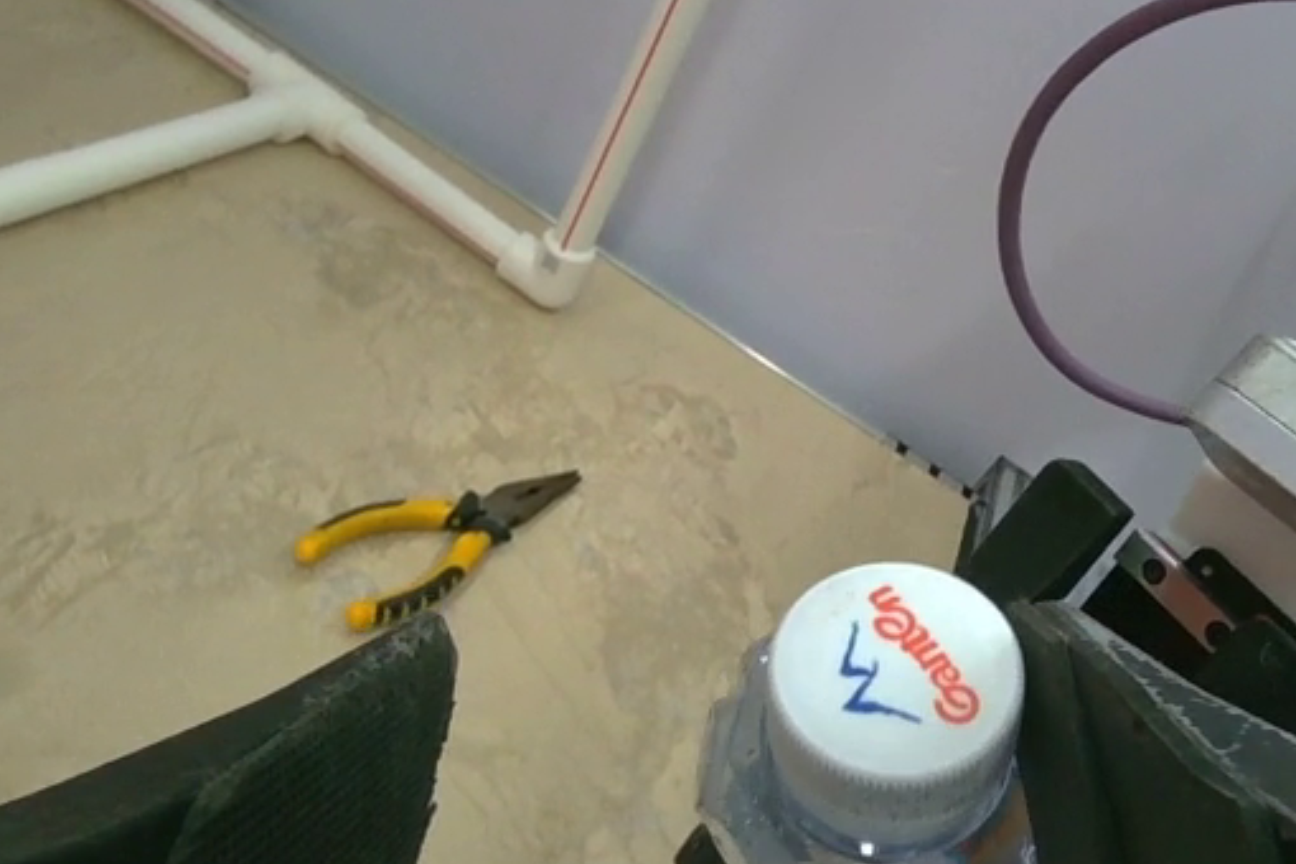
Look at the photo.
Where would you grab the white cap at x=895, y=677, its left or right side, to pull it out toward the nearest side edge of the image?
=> Right.
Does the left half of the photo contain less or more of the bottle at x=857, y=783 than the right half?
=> Less.
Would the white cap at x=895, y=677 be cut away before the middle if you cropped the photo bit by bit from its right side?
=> Yes.
